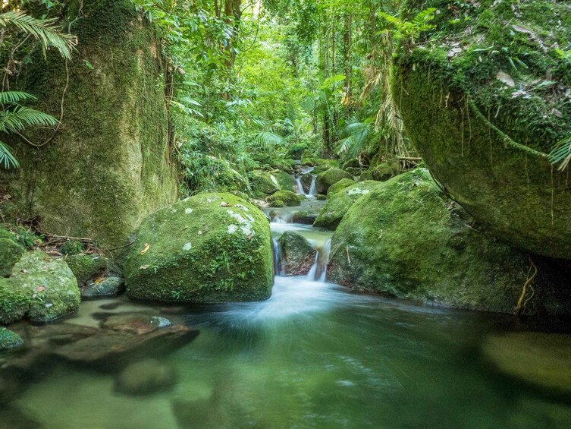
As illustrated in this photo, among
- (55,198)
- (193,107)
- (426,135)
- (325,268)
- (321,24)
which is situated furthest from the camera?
(321,24)

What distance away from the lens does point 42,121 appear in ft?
15.5

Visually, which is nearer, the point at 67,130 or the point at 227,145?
the point at 67,130

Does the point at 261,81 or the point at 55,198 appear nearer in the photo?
the point at 55,198

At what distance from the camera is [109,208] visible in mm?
5066

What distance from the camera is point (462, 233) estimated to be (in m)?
4.71

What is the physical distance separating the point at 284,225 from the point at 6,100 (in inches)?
220

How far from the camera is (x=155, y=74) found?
5.79m

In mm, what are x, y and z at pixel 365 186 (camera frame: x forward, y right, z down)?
(7883, 1619, -565)

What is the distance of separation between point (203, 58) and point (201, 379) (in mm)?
4692

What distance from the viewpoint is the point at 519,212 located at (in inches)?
130

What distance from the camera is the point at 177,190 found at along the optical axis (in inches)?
264

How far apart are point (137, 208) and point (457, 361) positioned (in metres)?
4.18

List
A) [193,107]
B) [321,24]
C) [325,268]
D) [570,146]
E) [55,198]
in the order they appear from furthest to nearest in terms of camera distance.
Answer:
[321,24] → [193,107] → [325,268] → [55,198] → [570,146]

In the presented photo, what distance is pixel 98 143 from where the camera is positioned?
16.5 ft

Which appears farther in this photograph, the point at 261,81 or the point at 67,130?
the point at 261,81

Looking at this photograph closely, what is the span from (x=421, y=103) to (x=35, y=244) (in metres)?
4.53

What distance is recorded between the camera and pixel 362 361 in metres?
3.55

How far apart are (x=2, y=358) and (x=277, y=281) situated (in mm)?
3374

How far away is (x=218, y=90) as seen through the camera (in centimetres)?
830

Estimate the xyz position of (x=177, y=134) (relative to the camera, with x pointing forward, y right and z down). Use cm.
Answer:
(669, -185, -136)

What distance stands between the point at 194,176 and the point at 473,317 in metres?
5.41

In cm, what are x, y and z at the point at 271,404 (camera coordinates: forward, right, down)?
(284, -10, 138)
